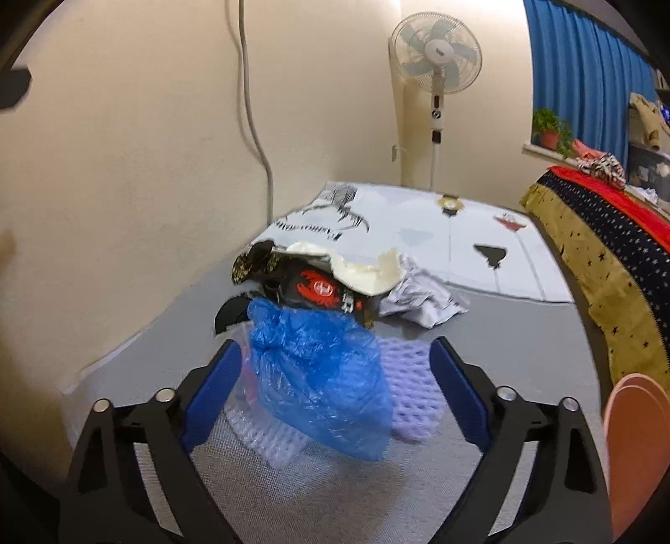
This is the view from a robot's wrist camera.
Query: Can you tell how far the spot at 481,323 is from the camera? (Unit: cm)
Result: 22.1
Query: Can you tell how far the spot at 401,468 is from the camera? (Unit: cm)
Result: 12.2
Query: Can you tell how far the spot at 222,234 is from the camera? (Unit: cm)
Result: 32.8
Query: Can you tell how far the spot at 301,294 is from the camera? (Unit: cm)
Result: 20.7
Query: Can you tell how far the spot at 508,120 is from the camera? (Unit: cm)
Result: 99.6
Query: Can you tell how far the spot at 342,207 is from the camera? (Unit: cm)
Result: 48.4
